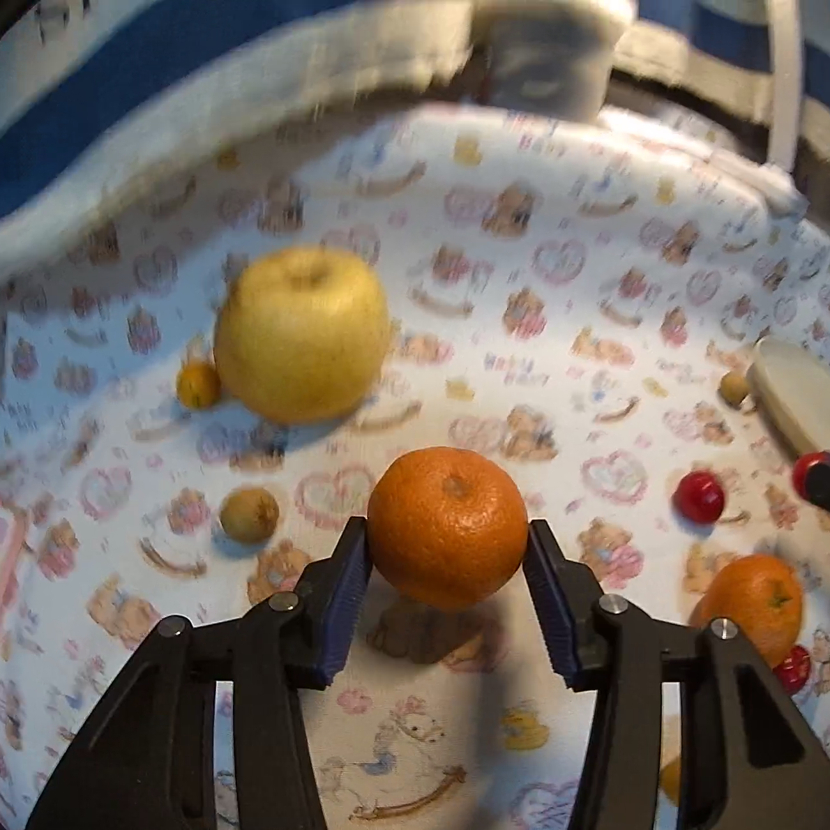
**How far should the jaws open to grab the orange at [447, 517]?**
about 4.6 centimeters

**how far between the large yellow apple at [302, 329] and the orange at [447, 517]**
about 9.7 centimeters

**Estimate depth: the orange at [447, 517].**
about 10.2 centimeters

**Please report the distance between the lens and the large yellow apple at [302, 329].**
about 14.7 centimeters

